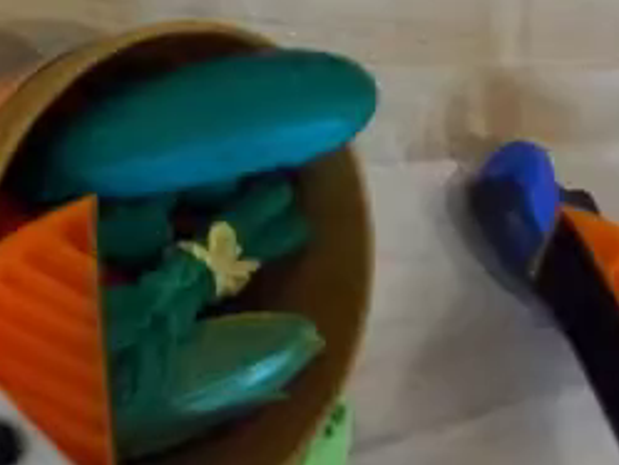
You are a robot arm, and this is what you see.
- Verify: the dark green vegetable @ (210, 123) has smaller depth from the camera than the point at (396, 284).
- yep
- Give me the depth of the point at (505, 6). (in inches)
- 20.5 inches
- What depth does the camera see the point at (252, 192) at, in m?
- 0.295 metres
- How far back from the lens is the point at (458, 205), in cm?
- 49.1 centimetres
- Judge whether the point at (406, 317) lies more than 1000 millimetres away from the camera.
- nope
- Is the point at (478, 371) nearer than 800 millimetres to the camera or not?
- yep
